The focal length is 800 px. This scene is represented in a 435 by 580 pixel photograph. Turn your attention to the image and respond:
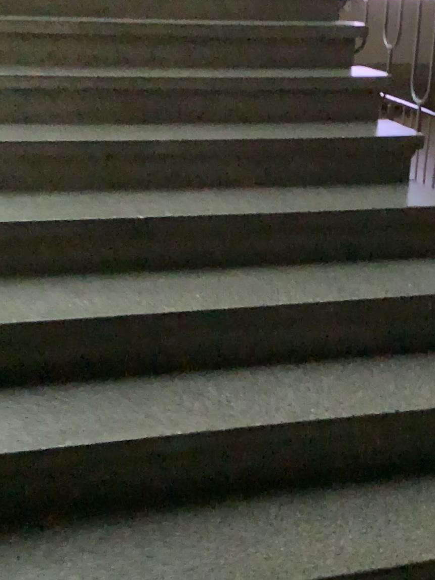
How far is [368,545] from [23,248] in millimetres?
1196

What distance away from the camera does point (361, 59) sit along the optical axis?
9.66ft

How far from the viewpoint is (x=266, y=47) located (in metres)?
2.98

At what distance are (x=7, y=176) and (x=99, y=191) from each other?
27 centimetres

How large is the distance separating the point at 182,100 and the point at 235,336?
40.9 inches

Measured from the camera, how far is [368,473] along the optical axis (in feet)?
6.14

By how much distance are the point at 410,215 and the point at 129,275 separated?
0.85 metres

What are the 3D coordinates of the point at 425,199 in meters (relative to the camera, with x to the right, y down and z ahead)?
(0.64, -0.28, 2.43)

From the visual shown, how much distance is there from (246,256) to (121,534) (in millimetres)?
916

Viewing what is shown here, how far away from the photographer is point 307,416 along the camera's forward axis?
1824mm

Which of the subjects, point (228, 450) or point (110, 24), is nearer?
point (228, 450)

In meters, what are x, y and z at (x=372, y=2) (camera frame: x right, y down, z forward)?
(0.58, -1.07, 2.91)

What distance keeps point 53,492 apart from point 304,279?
835 millimetres

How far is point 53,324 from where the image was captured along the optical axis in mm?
1967

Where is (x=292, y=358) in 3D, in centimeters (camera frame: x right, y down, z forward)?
(20, 18, 209)

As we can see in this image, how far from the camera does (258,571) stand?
1.56 metres

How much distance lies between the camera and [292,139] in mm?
2565

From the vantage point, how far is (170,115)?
2658 millimetres

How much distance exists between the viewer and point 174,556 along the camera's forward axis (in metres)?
1.60
